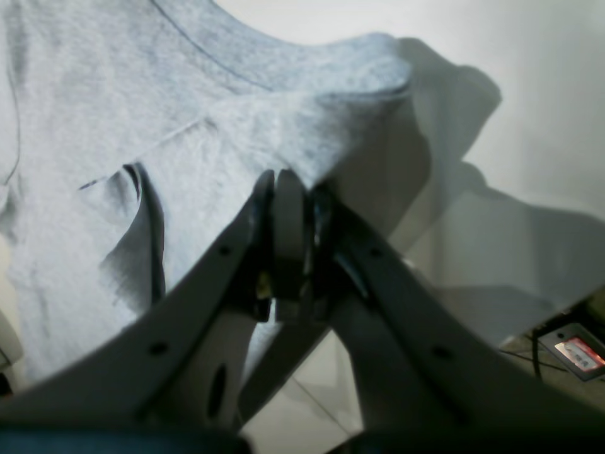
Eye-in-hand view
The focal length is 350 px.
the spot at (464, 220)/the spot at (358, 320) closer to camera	The spot at (358, 320)
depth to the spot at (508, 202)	5 in
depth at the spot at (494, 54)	4 in
